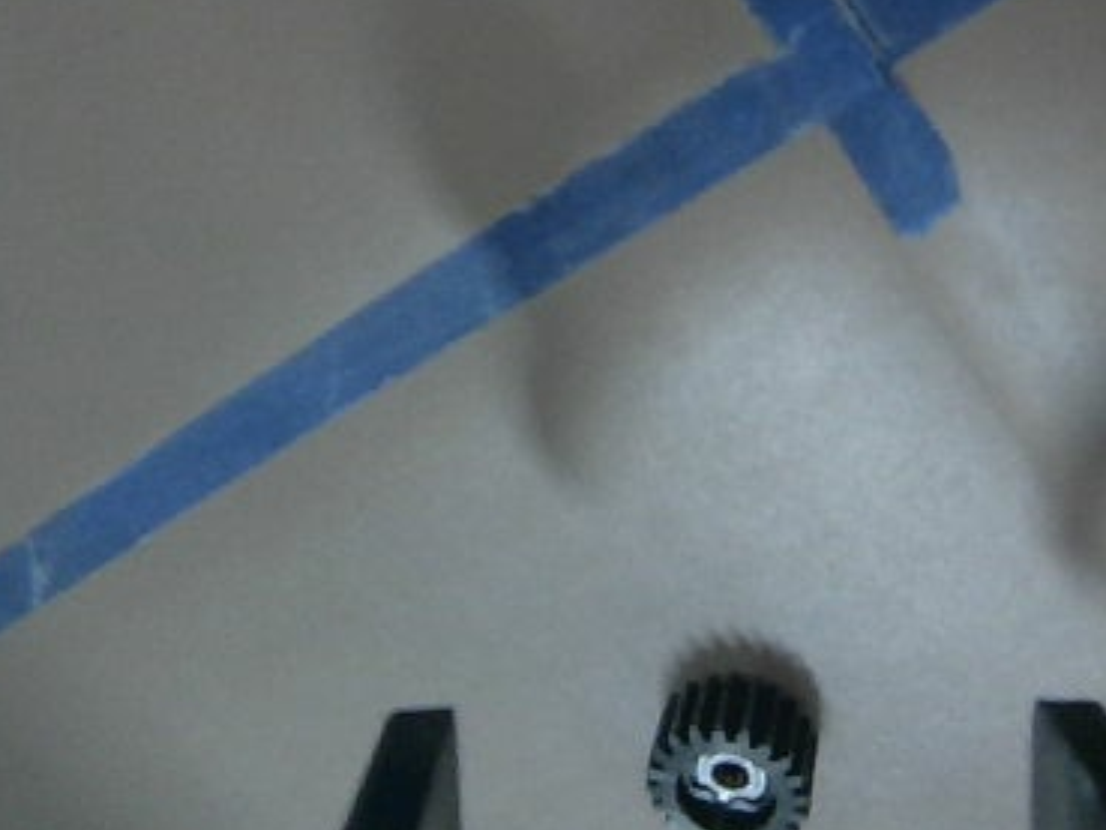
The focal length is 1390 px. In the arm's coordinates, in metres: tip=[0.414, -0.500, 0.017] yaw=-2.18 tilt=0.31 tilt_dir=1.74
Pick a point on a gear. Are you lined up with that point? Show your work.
Gear: pixel (729, 771)
Going straight down, the gripper lands at: (770, 644)
Offset right in the image ≈ -0.004 m
Offset up in the image ≈ -0.016 m
Image right, in the arm's axes = (cos(yaw), sin(yaw)) = (cos(-2.18), sin(-2.18)) = (-0.572, -0.820)
Image up, in the arm's axes = (-sin(yaw), cos(yaw)) = (0.820, -0.572)
Move = offset right × image right + offset up × image up = -0.004 × (-0.572, -0.820) + (-0.016) × (0.820, -0.572) = (-0.011, 0.012) m
Goal = tip + move = (0.414, -0.500) + (-0.011, 0.012) = (0.403, -0.488) m
Length of the move = √((-0.011)² + 0.012²) = 0.016 m
Lined up (within 0.02 m)? 0.016 < 0.02, so yes
